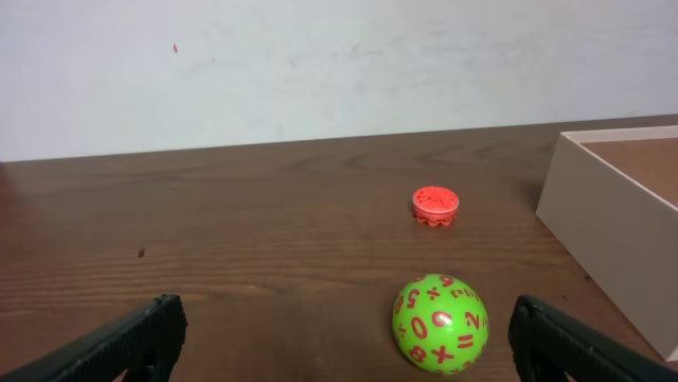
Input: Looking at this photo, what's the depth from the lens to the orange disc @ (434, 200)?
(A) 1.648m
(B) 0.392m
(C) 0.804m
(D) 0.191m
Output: B
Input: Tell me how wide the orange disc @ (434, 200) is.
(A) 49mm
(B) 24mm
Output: A
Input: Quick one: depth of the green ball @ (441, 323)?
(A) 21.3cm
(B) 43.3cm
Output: A
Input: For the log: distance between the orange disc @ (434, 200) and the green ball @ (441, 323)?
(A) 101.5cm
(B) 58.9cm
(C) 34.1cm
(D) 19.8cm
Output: D
